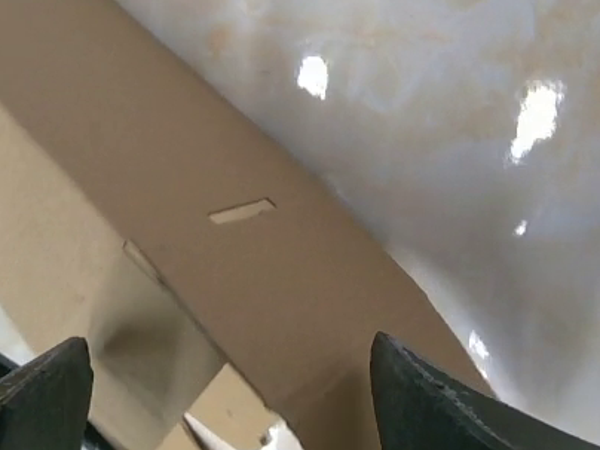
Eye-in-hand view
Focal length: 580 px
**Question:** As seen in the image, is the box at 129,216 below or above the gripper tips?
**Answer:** The box at 129,216 appears above the gripper tips in the image.

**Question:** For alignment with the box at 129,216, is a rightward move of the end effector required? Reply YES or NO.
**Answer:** NO.

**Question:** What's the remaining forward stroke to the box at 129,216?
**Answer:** The box at 129,216 is 1.1 in ahead.

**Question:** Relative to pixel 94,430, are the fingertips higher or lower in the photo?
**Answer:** In the photo, the fingertips appear higher than pixel 94,430.

